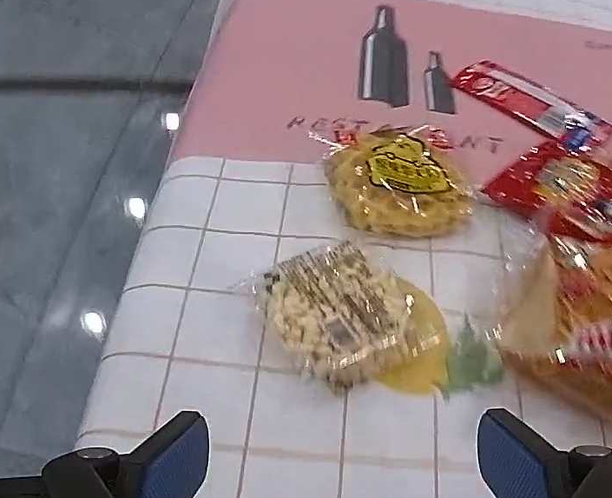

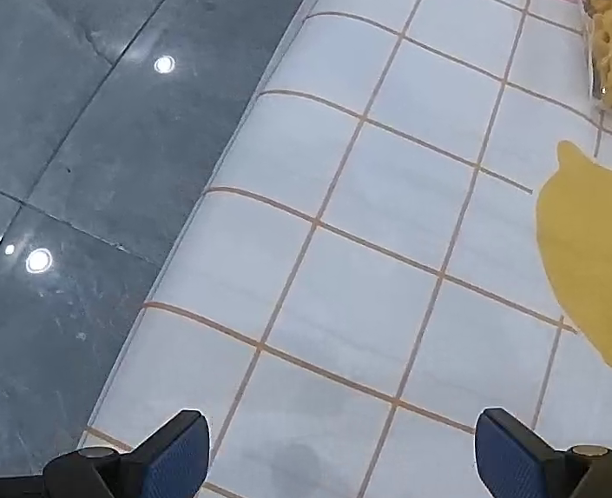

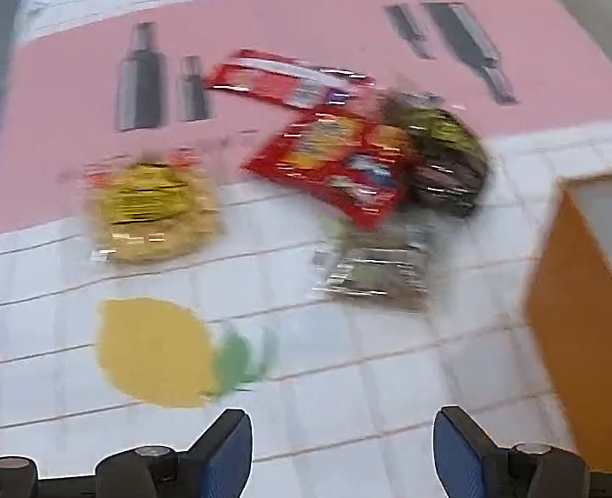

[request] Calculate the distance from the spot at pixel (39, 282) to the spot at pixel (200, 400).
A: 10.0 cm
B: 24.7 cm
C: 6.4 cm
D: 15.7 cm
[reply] D
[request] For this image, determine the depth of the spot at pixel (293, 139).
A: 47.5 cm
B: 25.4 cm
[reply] A
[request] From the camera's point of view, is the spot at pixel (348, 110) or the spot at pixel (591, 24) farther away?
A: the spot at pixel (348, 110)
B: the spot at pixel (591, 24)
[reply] B
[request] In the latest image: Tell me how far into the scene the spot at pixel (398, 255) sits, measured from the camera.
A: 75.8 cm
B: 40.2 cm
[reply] B
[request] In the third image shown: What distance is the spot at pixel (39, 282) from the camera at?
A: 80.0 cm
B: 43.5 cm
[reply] B
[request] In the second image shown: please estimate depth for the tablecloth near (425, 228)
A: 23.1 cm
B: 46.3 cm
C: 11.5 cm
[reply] A
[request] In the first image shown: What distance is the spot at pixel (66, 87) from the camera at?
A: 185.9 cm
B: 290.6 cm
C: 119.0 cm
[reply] C
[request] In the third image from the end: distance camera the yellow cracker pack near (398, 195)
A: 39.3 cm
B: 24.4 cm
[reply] A
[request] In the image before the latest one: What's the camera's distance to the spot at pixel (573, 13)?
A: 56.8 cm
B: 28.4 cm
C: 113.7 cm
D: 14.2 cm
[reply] B
